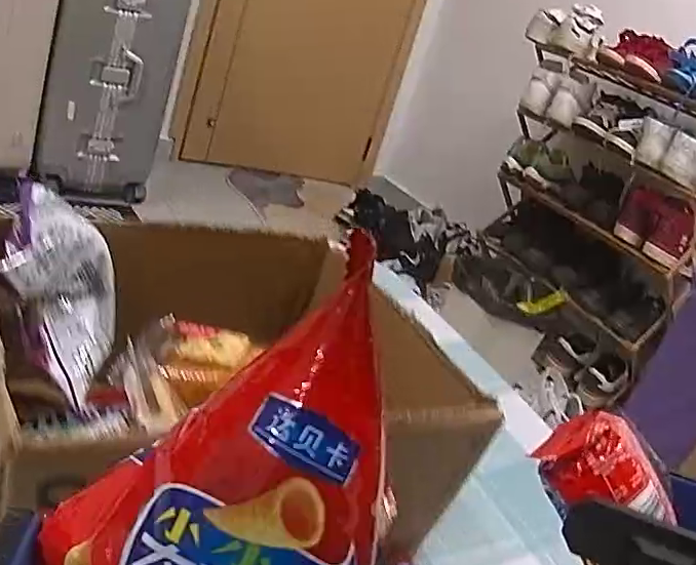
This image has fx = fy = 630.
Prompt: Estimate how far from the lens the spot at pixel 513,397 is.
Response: ~690mm.

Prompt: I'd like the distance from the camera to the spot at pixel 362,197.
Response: ~3247mm.

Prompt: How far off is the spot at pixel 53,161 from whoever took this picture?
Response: ~2202mm.

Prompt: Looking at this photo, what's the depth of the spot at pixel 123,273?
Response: ~399mm.

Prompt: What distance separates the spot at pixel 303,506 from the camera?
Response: ~87mm.

